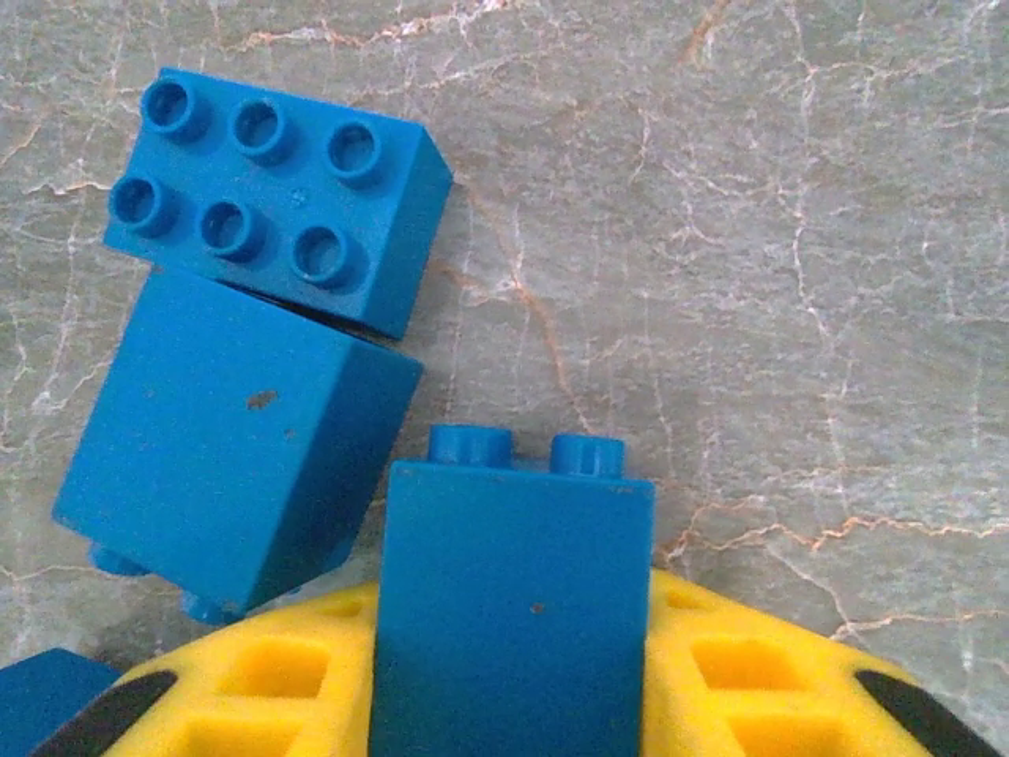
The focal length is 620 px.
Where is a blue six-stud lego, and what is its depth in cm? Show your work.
Pixel: (276, 190)
Endpoints: (134, 144), (432, 240)
Apparent span = √((432 - 134)² + (240 - 144)²) = 313 px
Real span ≈ 5.0 cm
Depth = focal length · real span / apparent span = 620 · 5.0 / 313 = 9.9 cm
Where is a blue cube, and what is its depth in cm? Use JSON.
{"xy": [237, 456], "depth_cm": 7.9}
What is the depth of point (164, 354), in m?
0.082
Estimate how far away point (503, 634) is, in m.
0.070
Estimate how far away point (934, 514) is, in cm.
9.4
